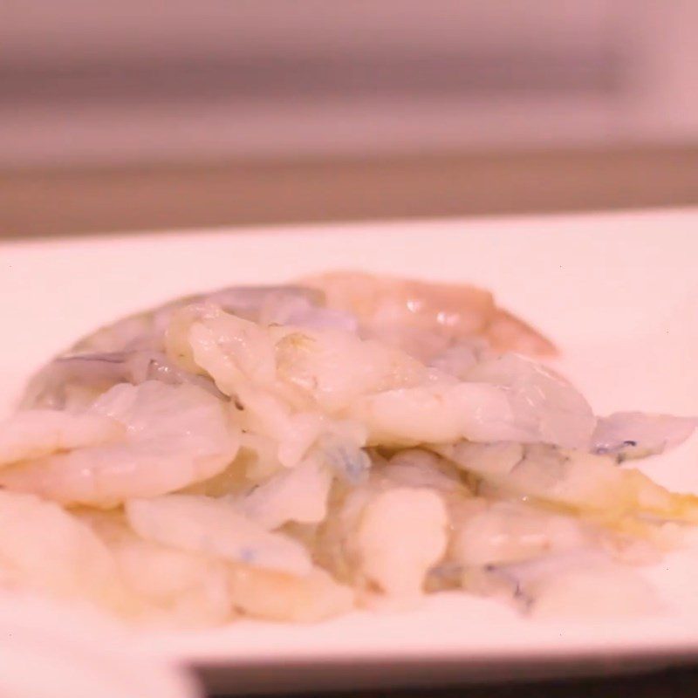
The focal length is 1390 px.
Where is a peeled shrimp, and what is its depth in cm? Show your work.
Pixel: (427, 313)
Edge pixels: (299, 282), (552, 345)
Size in the image = √((552 − 299)² + (345 − 282)²) = 261 px
Actual size ≈ 5.2 cm
Distance from the camera = focal length × actual size / size in the image = 1390 × 5.2 / 261 = 27.7 cm
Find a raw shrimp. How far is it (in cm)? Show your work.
Pixel: (147, 341)
Edge pixels: (26, 388), (322, 297)
Size in the image = √((322 − 26)² + (388 − 297)²) = 310 px
Actual size ≈ 5.9 cm
Distance from the camera = focal length × actual size / size in the image = 1390 × 5.9 / 310 = 26.5 cm
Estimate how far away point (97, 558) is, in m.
0.21
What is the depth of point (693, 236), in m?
0.29
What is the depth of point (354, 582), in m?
0.21
